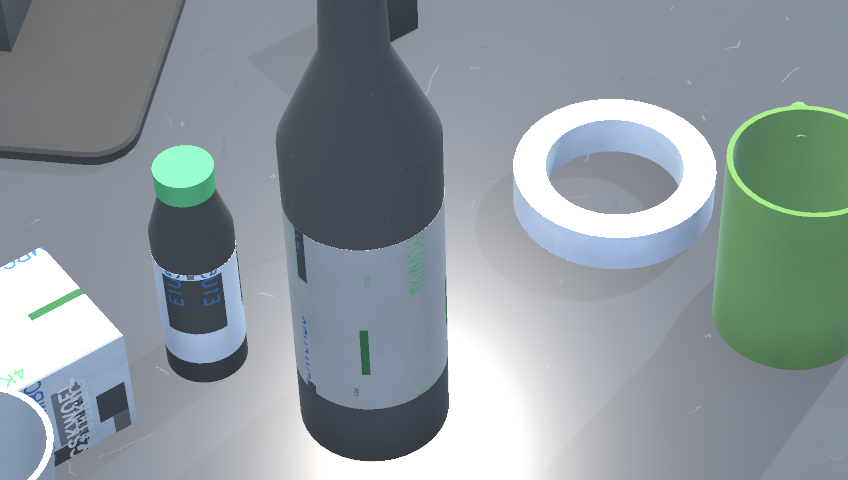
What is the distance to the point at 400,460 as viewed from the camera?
1.14 metres

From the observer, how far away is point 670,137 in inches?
49.94

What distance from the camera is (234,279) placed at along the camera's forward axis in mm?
1145

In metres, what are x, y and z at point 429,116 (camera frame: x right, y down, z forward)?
(0.002, -0.055, 1.023)

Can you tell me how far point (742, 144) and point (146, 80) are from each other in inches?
14.71

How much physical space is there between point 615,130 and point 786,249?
0.634ft

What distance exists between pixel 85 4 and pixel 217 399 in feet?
1.07

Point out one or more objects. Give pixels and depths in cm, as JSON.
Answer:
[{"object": "mug", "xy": [782, 249], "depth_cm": 111.8}, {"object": "bottle", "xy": [196, 268], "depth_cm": 112.1}]

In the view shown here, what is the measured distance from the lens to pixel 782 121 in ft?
3.80

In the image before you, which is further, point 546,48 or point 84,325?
point 546,48

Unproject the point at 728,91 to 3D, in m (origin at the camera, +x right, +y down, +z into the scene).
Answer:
(0.177, -0.086, 1.331)

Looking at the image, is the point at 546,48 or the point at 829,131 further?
the point at 546,48

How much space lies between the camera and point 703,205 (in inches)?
48.48

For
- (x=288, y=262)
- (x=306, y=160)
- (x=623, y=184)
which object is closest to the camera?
(x=306, y=160)

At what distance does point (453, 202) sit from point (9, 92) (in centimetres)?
27.2

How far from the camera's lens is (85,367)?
1112mm

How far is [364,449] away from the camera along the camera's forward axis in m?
1.13

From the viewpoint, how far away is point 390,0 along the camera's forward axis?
1.34m
